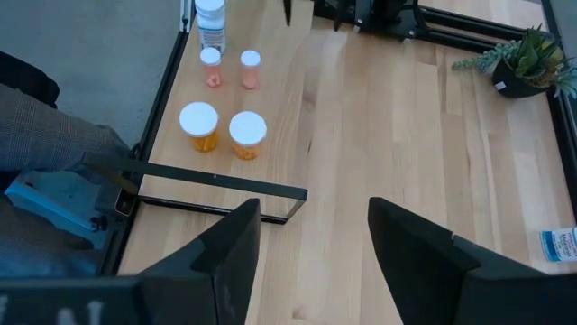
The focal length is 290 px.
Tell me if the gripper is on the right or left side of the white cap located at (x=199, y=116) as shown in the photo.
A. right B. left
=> A. right
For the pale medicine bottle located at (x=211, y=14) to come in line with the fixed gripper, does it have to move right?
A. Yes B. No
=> A. Yes
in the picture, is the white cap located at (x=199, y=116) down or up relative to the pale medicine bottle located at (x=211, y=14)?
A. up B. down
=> B. down
